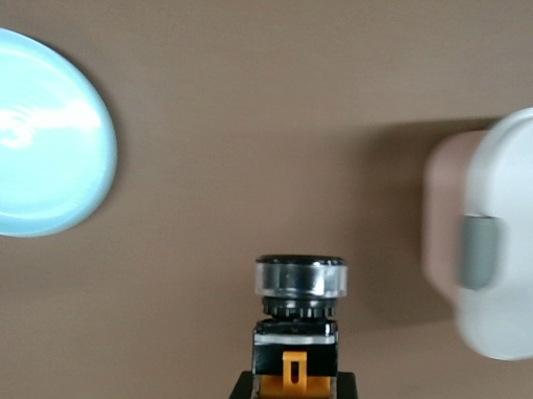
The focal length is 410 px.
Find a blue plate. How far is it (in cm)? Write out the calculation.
Position in the image: (49, 136)
Opposite edges: (49, 48), (49, 233)
Size in the image = 233 − 48 = 185 px
True size ≈ 17.0 cm
Depth = focal length × true size / size in the image = 410 × 17.0 / 185 = 37.7 cm
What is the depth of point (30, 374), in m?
0.46
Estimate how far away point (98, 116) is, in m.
0.39
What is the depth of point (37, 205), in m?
0.40
